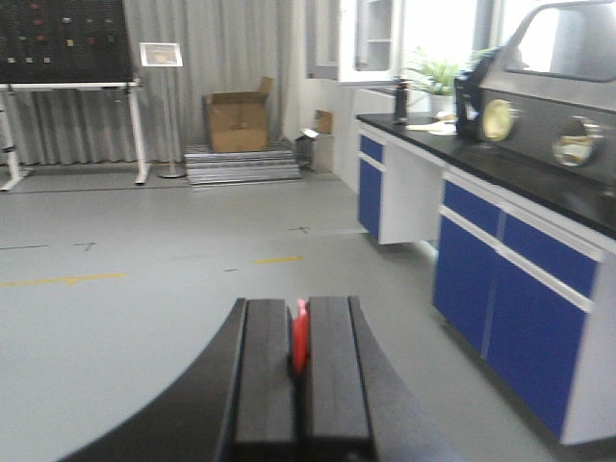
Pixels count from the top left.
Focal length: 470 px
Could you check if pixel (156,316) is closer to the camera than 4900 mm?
yes
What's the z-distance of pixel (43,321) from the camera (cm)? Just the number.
201.1
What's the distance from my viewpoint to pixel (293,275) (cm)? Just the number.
242.0
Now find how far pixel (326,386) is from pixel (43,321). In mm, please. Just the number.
2247
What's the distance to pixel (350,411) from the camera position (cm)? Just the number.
7.8
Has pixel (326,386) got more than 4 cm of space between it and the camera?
yes
